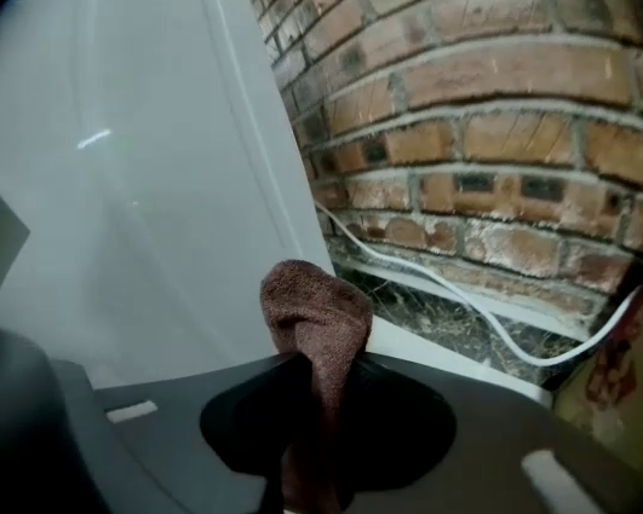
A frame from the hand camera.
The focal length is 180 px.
- Seen from the camera, which is farther off, point [397, 329] or point [435, 290]?
- point [397, 329]
- Camera distance of point [407, 177]? [centimeters]
- approximately 21.0 cm
- Say how far point [397, 329] is from point [407, 177]. [centimeters]
- approximately 28.6 cm
- What distance separates point [257, 249] from the camera? [centimeters]
- approximately 12.3 cm
